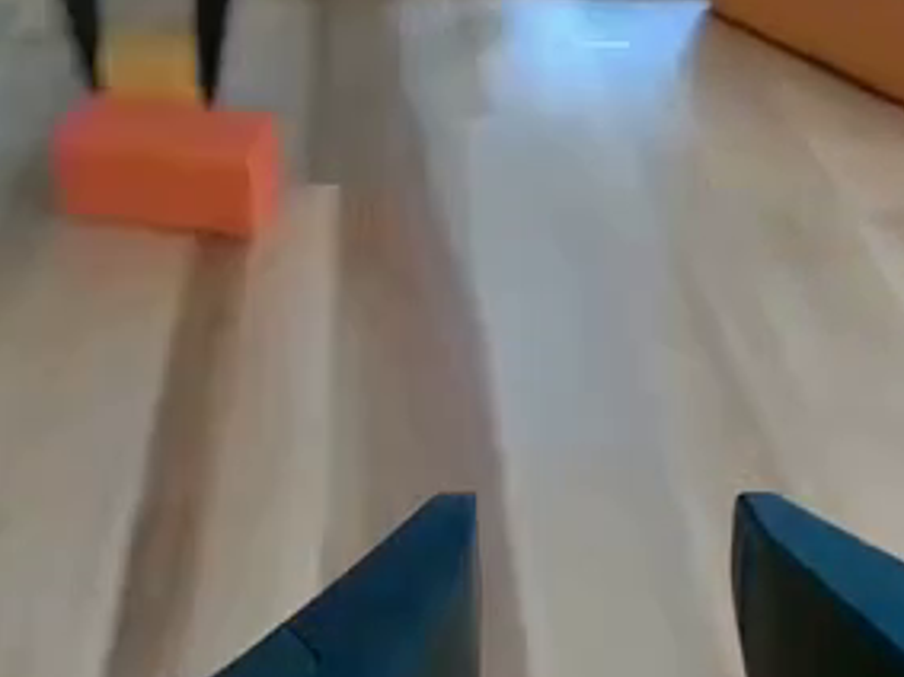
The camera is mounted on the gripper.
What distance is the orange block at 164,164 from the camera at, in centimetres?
30.9

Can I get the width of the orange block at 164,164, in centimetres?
3.8

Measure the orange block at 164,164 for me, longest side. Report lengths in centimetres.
6.6

